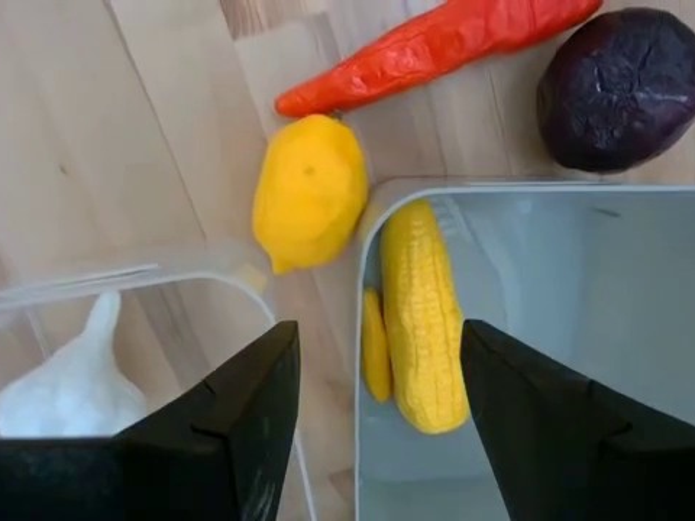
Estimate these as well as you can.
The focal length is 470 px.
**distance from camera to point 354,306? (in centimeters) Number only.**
24.6

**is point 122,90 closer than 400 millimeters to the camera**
Yes.

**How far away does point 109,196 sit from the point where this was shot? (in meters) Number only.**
0.216

